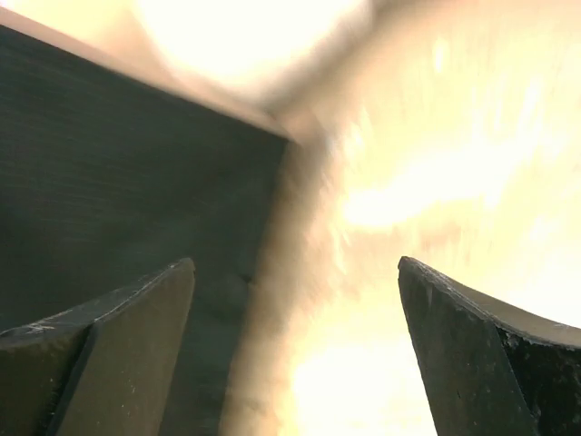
Pixel column 283, row 229: less than 60 cm from camera?

yes

between pixel column 143, row 293 and pixel column 378, row 237 which is further from camera

pixel column 378, row 237

What's the length of the vector from pixel column 283, row 229 to pixel column 493, row 353?

25 cm

Tell me the distance from the viewpoint to pixel column 322, row 204.

31 cm

Tell me the distance from the viewpoint to pixel column 419, row 216.

28 cm

Between pixel column 493, row 353 and pixel column 470, row 295, what's closest to the camera?

pixel column 493, row 353

How far are pixel column 378, row 237 and pixel column 470, row 295 from each other?

19 cm

If I drew a straight line from pixel column 322, row 204 to pixel column 419, row 216, how long would it be?

8 cm

